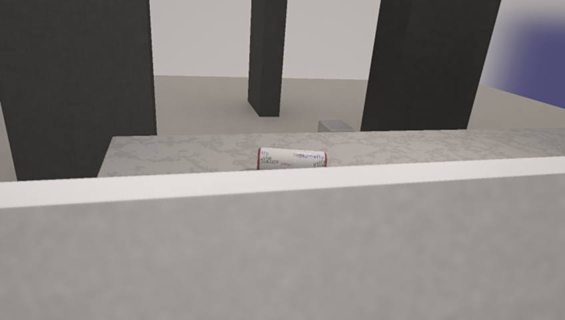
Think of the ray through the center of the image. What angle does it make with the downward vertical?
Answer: about 68°
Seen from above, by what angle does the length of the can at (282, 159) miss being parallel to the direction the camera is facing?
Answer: about 88°
